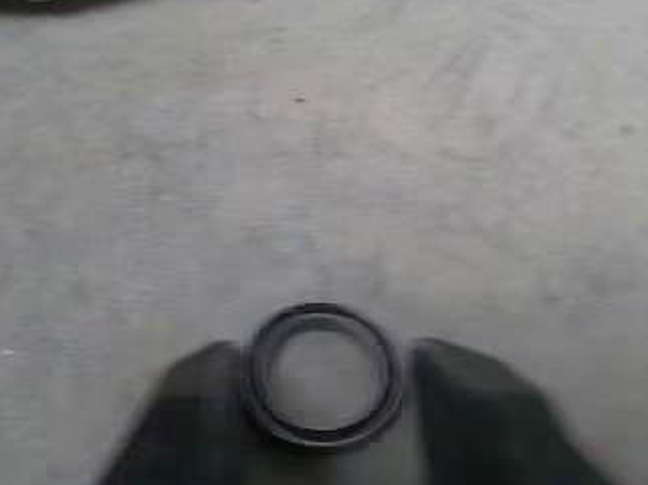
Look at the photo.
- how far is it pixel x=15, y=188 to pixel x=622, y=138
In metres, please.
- around 0.090 m
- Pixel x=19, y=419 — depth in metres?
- around 0.093 m
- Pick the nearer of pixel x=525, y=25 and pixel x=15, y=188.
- pixel x=15, y=188
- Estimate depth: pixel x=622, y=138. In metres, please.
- around 0.125 m
